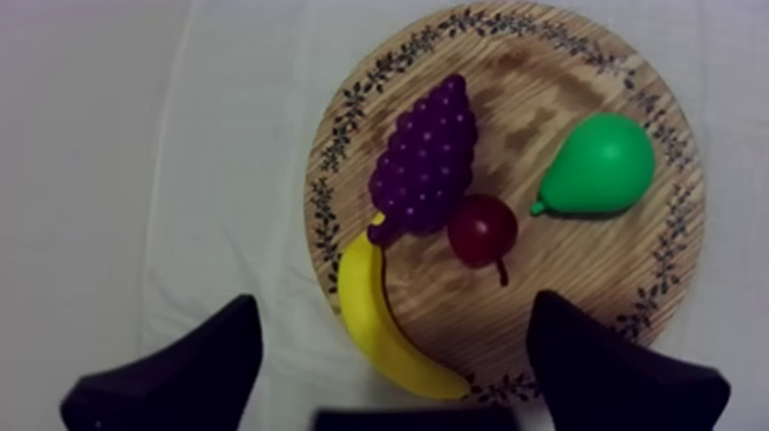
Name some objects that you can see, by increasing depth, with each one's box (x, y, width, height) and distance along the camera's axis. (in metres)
green pear: [531, 113, 124, 102]; 0.250 m
red cherry: [447, 195, 70, 90]; 0.296 m
purple grape bunch: [367, 75, 110, 170]; 0.307 m
round wooden plate: [306, 3, 398, 400]; 0.324 m
yellow banana: [338, 232, 131, 168]; 0.329 m

